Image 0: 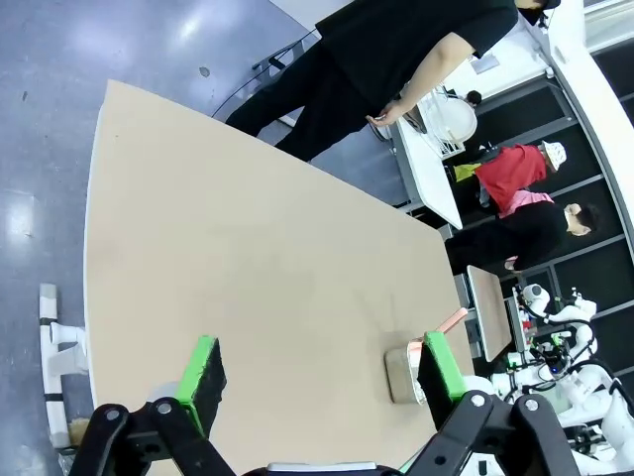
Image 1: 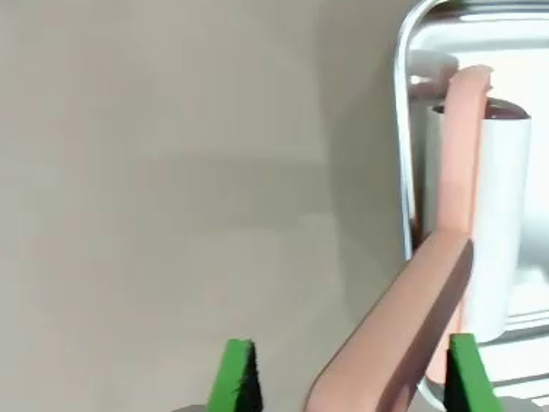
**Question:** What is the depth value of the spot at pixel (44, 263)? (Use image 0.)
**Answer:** About 904 millimetres

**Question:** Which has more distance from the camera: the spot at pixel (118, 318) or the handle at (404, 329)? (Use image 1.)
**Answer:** The spot at pixel (118, 318)

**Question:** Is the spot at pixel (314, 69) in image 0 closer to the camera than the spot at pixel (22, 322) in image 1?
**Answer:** No

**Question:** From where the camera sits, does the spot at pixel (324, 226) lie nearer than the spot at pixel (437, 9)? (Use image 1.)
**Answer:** No

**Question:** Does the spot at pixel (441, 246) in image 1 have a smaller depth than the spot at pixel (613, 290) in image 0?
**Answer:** Yes

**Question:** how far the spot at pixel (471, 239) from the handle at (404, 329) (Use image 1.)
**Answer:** About 68 millimetres

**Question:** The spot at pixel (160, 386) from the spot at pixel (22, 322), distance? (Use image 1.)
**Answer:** About 91 millimetres

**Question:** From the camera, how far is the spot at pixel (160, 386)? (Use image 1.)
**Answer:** About 292 millimetres

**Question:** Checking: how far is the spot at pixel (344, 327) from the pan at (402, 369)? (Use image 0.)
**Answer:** About 148 millimetres

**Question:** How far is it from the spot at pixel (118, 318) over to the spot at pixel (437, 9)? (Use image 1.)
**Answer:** About 223 millimetres

